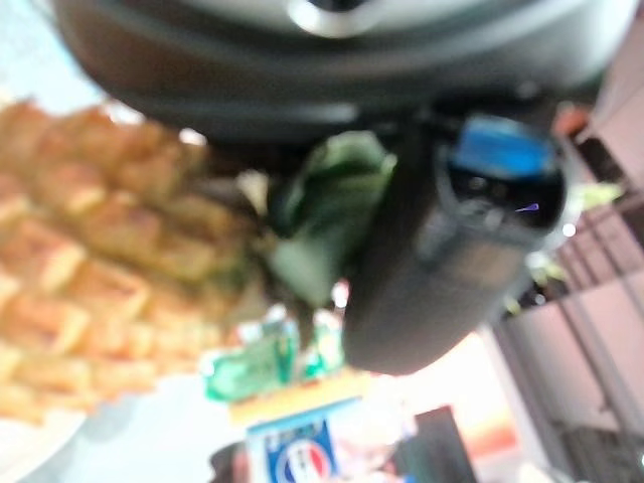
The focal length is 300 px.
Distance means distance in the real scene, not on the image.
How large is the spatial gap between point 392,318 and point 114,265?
0.065m

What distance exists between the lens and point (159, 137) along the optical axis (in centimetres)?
7.9

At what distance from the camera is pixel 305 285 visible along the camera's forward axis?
8.7 cm

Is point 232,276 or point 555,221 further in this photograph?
point 232,276

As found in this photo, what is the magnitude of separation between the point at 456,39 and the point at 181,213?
71 millimetres

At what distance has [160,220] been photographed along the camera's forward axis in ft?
0.252

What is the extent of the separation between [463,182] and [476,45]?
0.021 metres

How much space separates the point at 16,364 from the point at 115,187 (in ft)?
0.176

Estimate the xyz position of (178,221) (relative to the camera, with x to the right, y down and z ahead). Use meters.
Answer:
(-0.041, -0.008, 0.078)

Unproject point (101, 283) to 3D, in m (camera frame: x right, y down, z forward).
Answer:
(-0.054, 0.007, 0.070)

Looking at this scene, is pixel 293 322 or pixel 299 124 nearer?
pixel 299 124

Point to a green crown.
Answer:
[322,211]

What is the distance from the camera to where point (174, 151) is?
7.9 cm

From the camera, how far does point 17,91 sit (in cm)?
19.6

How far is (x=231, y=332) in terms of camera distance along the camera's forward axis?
0.283 ft

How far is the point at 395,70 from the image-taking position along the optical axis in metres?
0.052

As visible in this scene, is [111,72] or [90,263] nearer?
[111,72]

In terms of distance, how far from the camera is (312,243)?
8.0 cm
